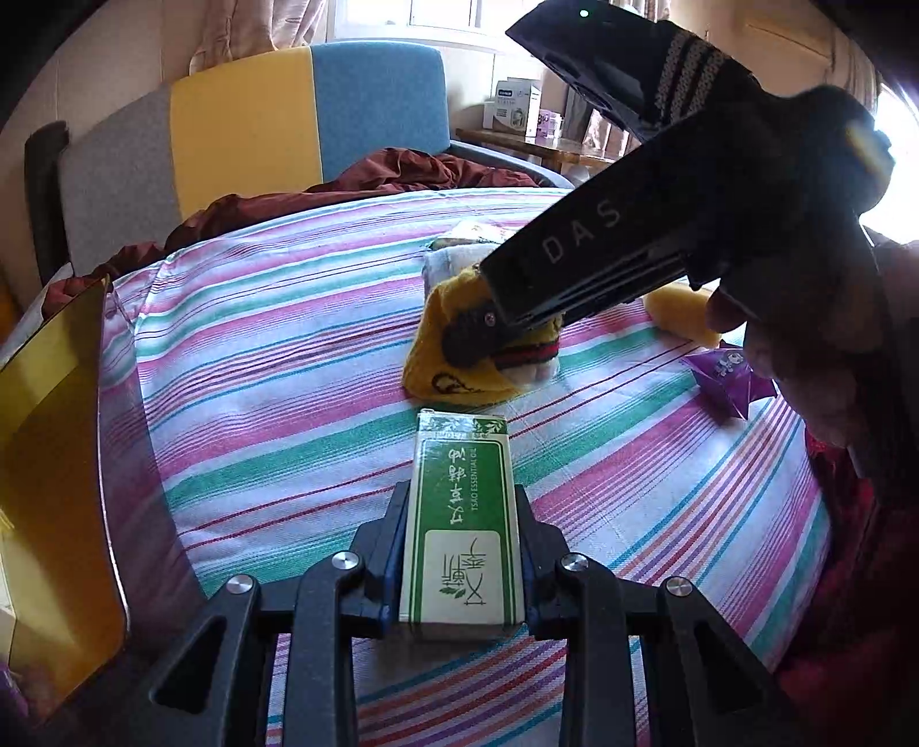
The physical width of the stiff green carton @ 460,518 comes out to 2.9 cm.
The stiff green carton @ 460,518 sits 9.0 cm from the camera.
